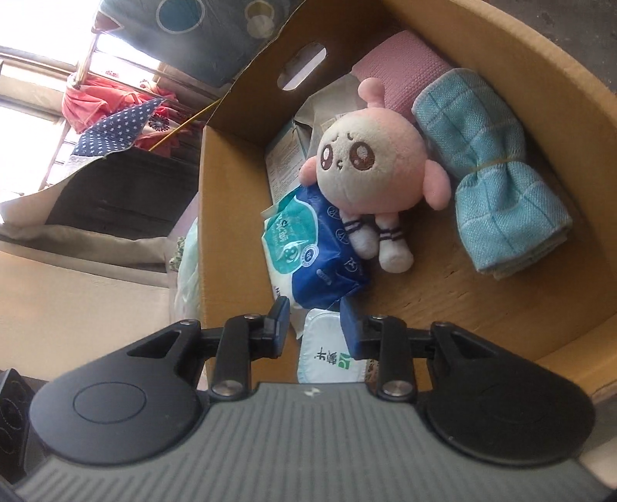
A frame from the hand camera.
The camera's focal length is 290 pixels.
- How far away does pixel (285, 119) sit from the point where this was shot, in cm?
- Pixel (285, 119) sits about 37.2 cm away.
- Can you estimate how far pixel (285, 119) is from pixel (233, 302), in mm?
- About 258 mm.
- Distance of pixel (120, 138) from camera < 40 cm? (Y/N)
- N
